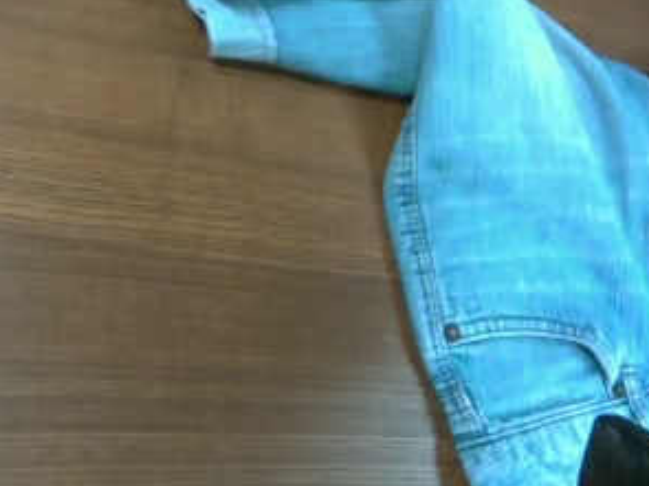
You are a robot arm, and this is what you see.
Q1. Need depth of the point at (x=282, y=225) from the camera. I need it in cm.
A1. about 36 cm

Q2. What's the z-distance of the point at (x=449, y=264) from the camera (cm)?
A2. about 38 cm

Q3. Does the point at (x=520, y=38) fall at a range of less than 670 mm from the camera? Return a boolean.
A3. true

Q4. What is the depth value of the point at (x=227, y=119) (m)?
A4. about 0.36 m

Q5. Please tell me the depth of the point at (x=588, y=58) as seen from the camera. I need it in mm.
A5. about 447 mm

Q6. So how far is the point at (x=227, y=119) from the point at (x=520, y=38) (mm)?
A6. about 170 mm

